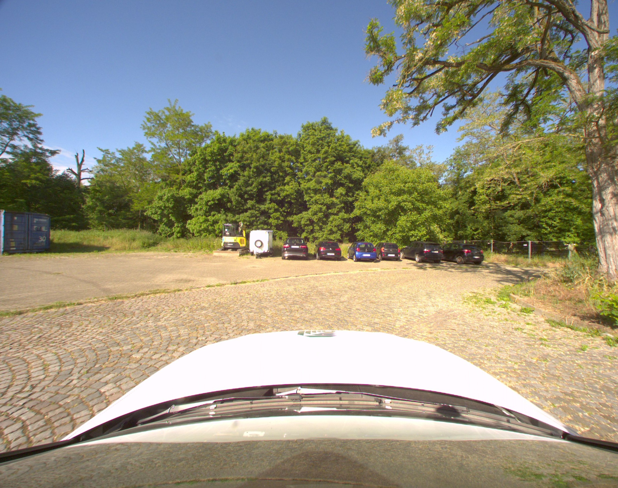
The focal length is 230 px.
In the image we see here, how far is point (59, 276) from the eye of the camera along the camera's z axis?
8.19 metres

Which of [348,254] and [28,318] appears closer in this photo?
[28,318]

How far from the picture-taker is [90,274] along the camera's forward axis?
28.2 feet

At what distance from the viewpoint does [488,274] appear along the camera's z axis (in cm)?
1223

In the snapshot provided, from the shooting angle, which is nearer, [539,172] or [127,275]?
[127,275]

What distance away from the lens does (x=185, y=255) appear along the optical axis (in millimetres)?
16573

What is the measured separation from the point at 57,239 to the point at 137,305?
22.0 metres

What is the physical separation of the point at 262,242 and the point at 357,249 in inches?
277

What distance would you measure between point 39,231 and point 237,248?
12.6 meters

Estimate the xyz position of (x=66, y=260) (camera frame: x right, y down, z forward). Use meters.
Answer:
(-12.72, 0.92, 11.91)

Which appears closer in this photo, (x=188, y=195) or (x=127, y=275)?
(x=127, y=275)

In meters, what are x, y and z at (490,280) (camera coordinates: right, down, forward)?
(7.86, 1.65, 10.25)

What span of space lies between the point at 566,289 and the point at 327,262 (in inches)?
427

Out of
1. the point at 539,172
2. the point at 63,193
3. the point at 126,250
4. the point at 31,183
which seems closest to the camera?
the point at 539,172

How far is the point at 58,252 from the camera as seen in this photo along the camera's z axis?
15.3 metres

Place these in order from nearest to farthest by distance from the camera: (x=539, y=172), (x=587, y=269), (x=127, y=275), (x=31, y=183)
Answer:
(x=587, y=269)
(x=127, y=275)
(x=539, y=172)
(x=31, y=183)

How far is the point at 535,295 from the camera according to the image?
20.1ft

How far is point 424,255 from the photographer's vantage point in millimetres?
17639

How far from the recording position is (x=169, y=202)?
89.1 feet

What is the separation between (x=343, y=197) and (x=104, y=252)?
23.6 meters

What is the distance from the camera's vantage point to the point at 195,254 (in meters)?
17.6

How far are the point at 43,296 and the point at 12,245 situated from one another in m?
14.2

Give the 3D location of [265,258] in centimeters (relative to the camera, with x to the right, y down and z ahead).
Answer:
(-336, 113, 1610)
